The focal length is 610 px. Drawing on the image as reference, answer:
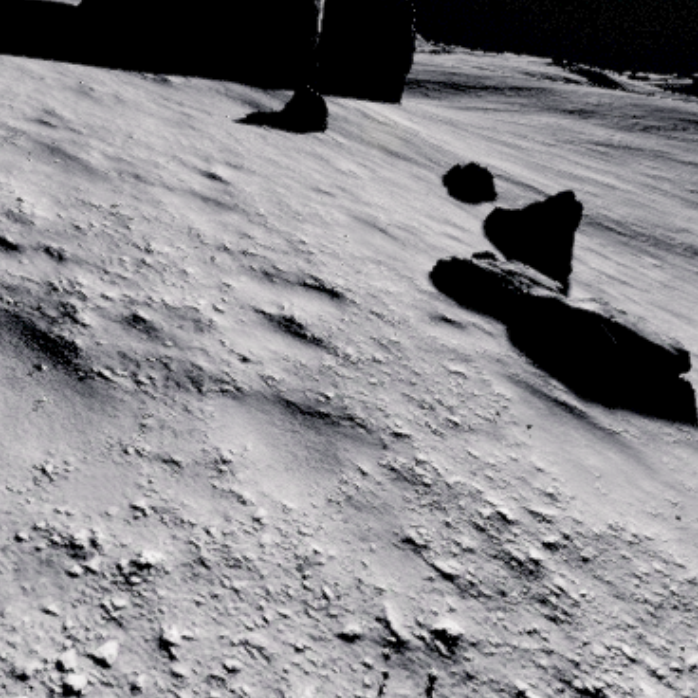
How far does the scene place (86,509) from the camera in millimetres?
2695

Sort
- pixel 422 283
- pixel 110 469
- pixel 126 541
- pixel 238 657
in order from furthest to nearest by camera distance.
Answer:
pixel 422 283, pixel 110 469, pixel 126 541, pixel 238 657

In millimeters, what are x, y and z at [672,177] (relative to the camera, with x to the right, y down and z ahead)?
(18205, -9920, 34439)

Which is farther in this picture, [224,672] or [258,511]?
[258,511]

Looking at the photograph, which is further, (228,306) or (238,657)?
(228,306)

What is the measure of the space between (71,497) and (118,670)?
794 mm

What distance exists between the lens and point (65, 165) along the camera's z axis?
6.40 m

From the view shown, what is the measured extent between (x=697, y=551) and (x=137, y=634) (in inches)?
140

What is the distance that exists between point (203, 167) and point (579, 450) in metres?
6.12

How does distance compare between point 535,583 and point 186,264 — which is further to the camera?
point 186,264

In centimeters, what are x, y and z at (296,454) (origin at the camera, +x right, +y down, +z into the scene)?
(-31, 57, 356)

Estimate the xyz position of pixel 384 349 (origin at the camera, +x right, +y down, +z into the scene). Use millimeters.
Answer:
(276, -28, 5193)

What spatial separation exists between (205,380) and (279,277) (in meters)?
2.12

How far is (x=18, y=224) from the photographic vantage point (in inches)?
187

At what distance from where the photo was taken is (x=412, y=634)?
2.82 m

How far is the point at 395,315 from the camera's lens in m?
5.95

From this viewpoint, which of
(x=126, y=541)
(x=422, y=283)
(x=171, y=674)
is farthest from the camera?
(x=422, y=283)

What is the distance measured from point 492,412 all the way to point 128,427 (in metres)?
2.82

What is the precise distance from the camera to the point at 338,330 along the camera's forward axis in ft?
17.1

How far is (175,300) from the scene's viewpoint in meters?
4.62

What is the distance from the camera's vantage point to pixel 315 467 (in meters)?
3.53

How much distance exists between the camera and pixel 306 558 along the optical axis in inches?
116

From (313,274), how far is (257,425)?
280cm
